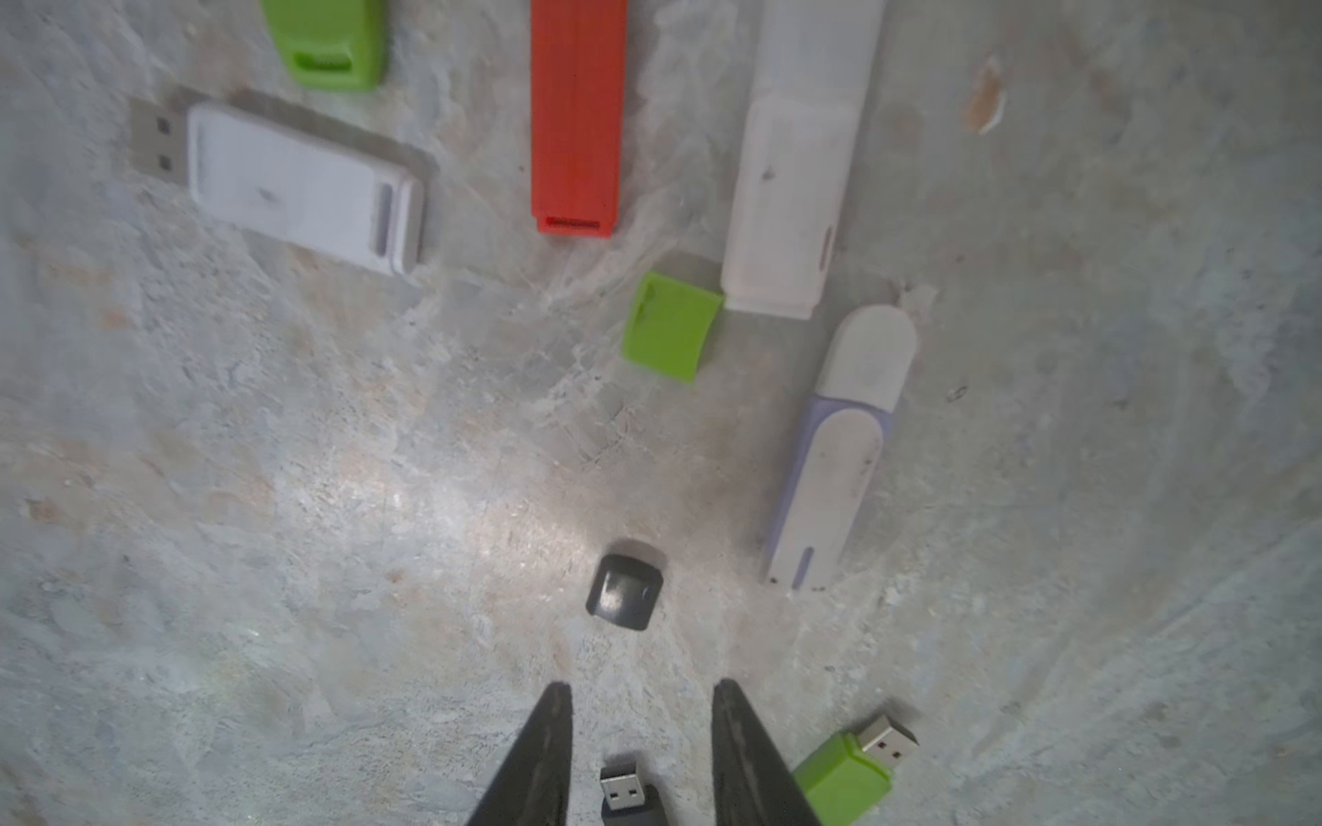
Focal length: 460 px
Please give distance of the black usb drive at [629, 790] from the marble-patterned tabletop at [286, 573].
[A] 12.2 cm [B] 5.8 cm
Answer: A
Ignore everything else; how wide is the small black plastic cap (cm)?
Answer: 1.8 cm
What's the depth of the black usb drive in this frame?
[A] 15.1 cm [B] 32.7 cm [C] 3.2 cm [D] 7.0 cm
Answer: A
